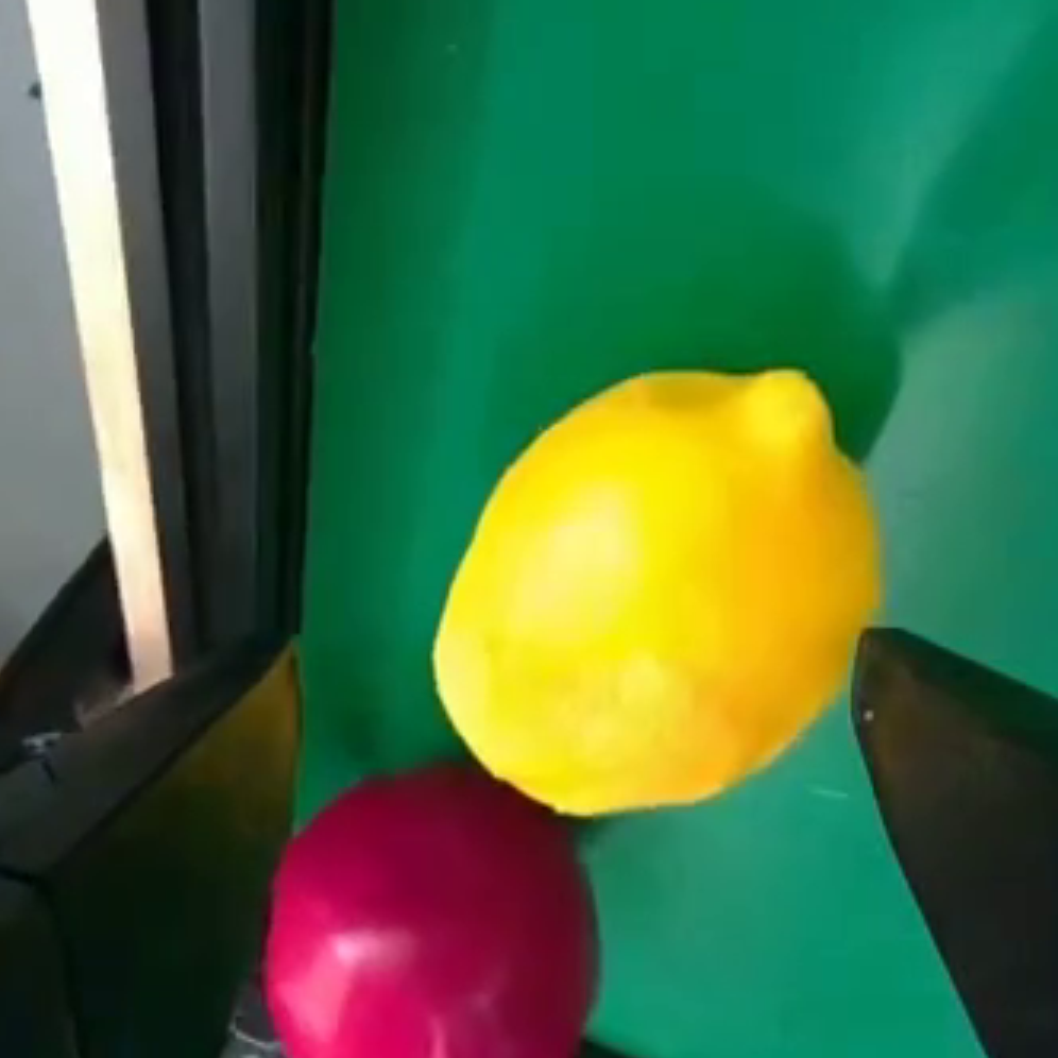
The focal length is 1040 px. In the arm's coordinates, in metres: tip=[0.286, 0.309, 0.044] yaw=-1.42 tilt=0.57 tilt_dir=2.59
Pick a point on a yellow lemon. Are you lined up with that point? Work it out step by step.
Yellow lemon: pixel (654, 584)
Where the gripper would land: (611, 638)
Error right in the picture ≈ 0.003 m
Error up in the picture ≈ 0.006 m
Picture right, in the arm's axes = (cos(yaw), sin(yaw)) = (cos(-1.42), sin(-1.42)) = (0.150, -0.989)
Picture up, in the arm's axes = (-sin(yaw), cos(yaw)) = (0.989, 0.150)
Move = error right * picture right + error up * picture up = 0.003 * (0.150, -0.989) + 0.006 * (0.989, 0.150) = (0.006, -0.002) m
Target = tip + move = (0.286, 0.309) + (0.006, -0.002) = (0.292, 0.307) m
Distance to move = sqrt(0.006^2 + (-0.002)^2) = 0.006 m
Lined up (within 0.02 m)? 0.006 < 0.02, so yes
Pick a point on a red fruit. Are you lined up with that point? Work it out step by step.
Red fruit: pixel (431, 909)
Where the gripper would land: (611, 638)
Error right in the picture ≈ -0.027 m
Error up in the picture ≈ -0.088 m
Picture right, in the arm's axes = (cos(yaw), sin(yaw)) = (cos(-1.42), sin(-1.42)) = (0.150, -0.989)
Picture up, in the arm's axes = (-sin(yaw), cos(yaw)) = (0.989, 0.150)
Move = error right * picture right + error up * picture up = -0.027 * (0.150, -0.989) + (-0.088) * (0.989, 0.150) = (-0.091, 0.014) m
Target = tip + move = (0.286, 0.309) + (-0.091, 0.014) = (0.195, 0.323) m
Distance to move = sqrt((-0.091)^2 + 0.014^2) = 0.092 m
Lined up (within 0.02 m)? 0.092 >= 0.02, so no
